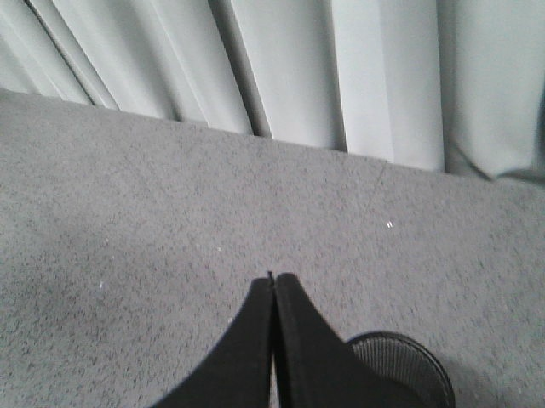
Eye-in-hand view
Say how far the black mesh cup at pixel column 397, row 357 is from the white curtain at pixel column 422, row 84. 29.8 cm
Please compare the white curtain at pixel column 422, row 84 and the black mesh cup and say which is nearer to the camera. the black mesh cup
